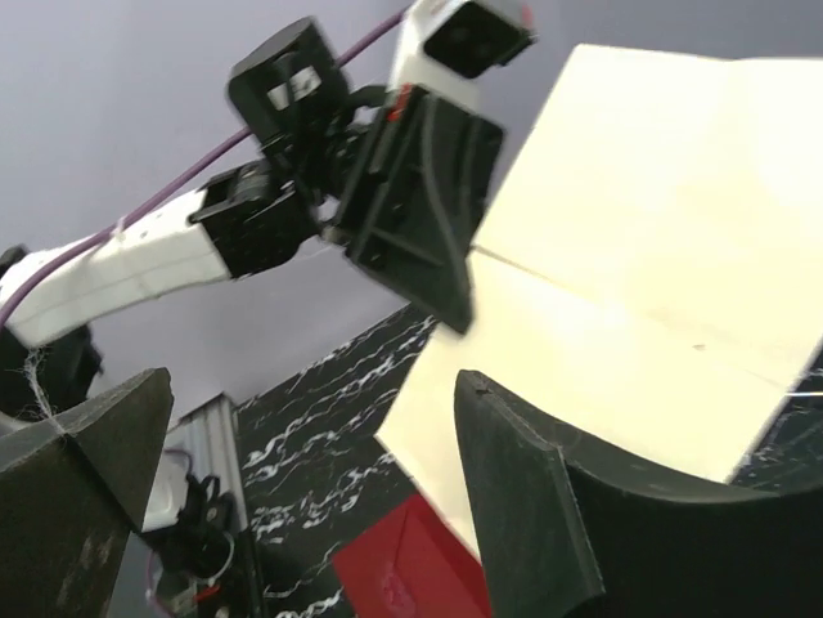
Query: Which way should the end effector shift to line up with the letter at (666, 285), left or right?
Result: Should be right.
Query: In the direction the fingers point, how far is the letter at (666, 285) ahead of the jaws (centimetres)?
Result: The letter at (666, 285): 5.1 cm.
